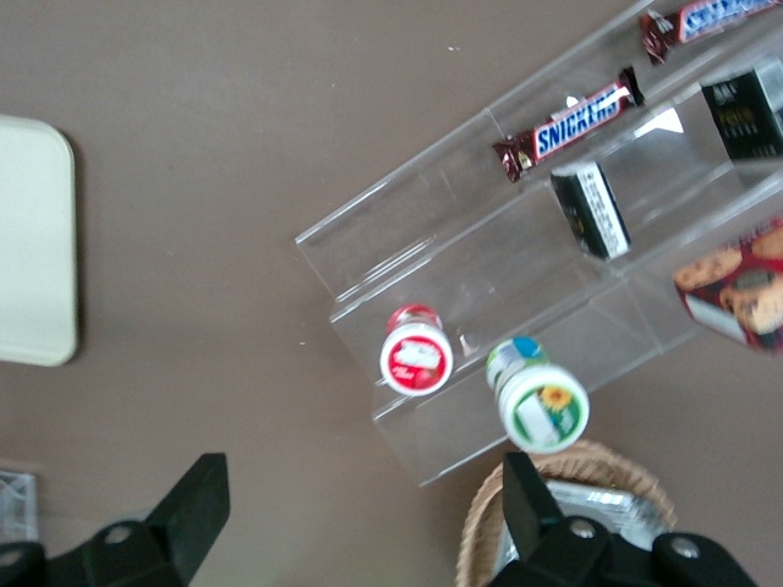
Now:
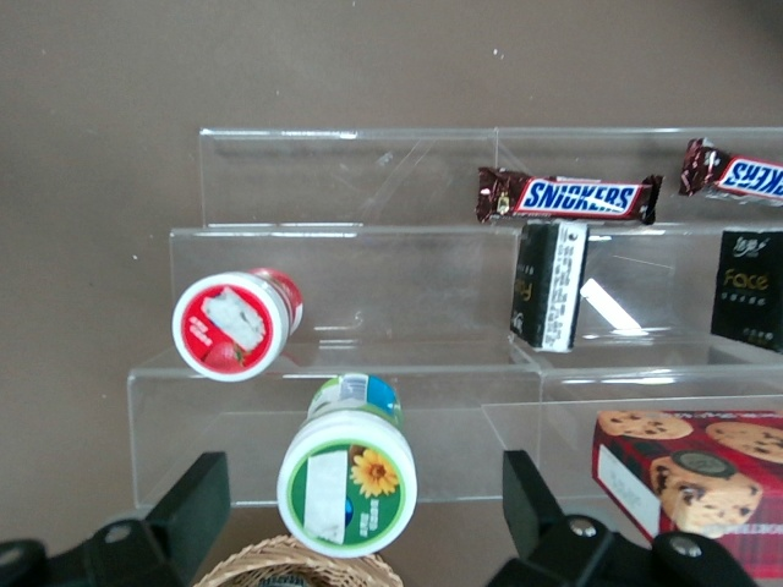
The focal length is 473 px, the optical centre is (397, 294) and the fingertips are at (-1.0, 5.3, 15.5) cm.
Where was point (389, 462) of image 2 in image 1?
[560, 388]
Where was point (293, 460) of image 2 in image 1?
[508, 416]
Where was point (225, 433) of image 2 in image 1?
[446, 419]
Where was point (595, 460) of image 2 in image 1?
[686, 307]
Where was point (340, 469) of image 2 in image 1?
[535, 406]
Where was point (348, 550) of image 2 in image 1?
[563, 443]
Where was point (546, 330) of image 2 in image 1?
[607, 245]
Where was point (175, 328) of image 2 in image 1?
[388, 379]
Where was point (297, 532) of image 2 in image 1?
[532, 448]
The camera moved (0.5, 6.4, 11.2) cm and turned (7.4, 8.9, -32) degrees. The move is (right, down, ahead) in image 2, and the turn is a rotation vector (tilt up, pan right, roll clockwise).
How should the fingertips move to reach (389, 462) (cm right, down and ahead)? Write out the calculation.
Same point in image 1: (560, 388)
Lens distortion: small
Corrected for the turn = (560, 388) rotated by (-7.4, -8.9, 32) degrees = (399, 501)
Parallax in y = 501 − 462 = 39 px
Pixels from centre = 501 − 294 = 207 px
Depth = (focal length × move down − pixels from centre × move ahead) / parallax = (473 × 6.4 − 207 × 11.2) / 39 = (3027.2 − 2318.4) / 39 = 708.8 / 39 = 18.2 cm
Right of the camera = (x − centre x) × depth / focal length = (389 − 397) × 18.2 / 473 = -0.3 cm
Down from the camera = (y − centre y) × depth / focal length = (462 − 294) × 18.2 / 473 = 6.5 cm
Offset = (right, down, depth) − fingertips = (-0.3, 6.5, 18.2) − (-1.0, 5.3, 15.5) = (0.7, 1.2, 2.7) cm
Between the fingers? no
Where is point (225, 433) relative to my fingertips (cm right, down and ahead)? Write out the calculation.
Same point in image 1: (446, 419)
Lens distortion: small
Corrected for the turn = (446, 419) rotated by (-7.4, -8.9, 32) degrees = (282, 472)
Parallax in x = 282 − 225 = 57 px
Pixels from centre = 282 − 397 = -115 px
Depth = (focal length × move right − pixels from centre × move ahead) / parallax = (473 × 0.5 − (-115) × 11.2) / 57 = (236.5 − (-1288)) / 57 = 1524.5 / 57 = 26.7 cm
Right of the camera = (x − centre x) × depth / focal length = (225 − 397) × 26.7 / 473 = -9.7 cm
Down from the camera = (y − centre y) × depth / focal length = (433 − 294) × 26.7 / 473 = 7.8 cm
Offset = (right, down, depth) − fingertips = (-9.7, 7.8, 26.7) − (-1.0, 5.3, 15.5) = (-8.7, 2.5, 11.2) cm
Between the fingers? no
